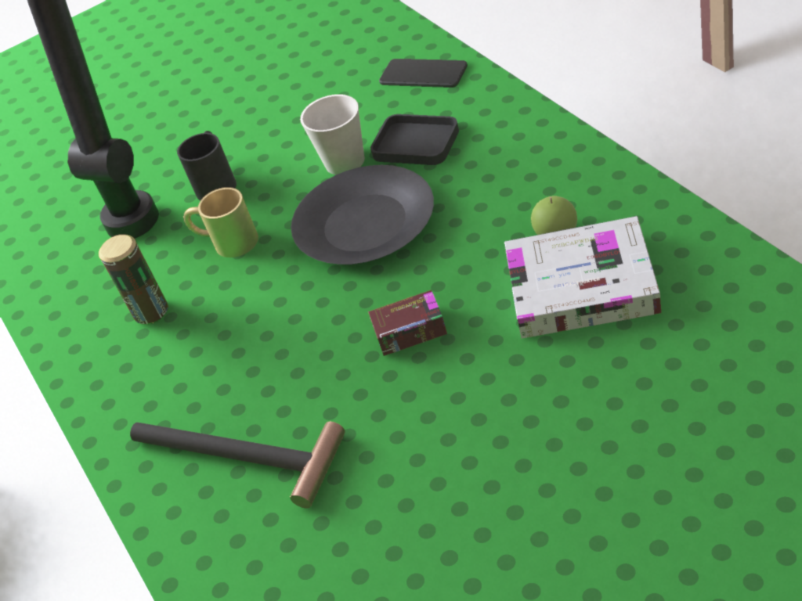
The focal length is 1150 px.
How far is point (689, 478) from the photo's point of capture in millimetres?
1276

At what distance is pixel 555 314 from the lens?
1.45 metres

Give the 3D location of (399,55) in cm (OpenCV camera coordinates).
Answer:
(-0.2, -42.5, 199.3)

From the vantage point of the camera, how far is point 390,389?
1.46 m

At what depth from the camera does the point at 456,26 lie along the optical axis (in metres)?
3.55

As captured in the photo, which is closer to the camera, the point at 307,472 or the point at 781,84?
the point at 307,472

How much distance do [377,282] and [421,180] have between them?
19.4cm

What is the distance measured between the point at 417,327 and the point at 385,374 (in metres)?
0.07

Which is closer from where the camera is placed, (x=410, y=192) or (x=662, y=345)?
(x=662, y=345)

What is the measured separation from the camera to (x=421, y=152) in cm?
178.6

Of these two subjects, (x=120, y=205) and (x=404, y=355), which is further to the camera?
(x=120, y=205)

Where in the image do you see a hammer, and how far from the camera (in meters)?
[254, 453], 1.407 meters

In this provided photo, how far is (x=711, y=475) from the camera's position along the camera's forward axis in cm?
127.3

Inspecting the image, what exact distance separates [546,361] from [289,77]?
0.84 meters

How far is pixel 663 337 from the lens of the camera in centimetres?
142.5

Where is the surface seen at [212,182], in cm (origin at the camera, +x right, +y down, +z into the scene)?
(-29.4, -18.4, 179.0)

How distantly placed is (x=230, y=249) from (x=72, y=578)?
41.43 inches

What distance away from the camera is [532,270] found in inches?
59.18
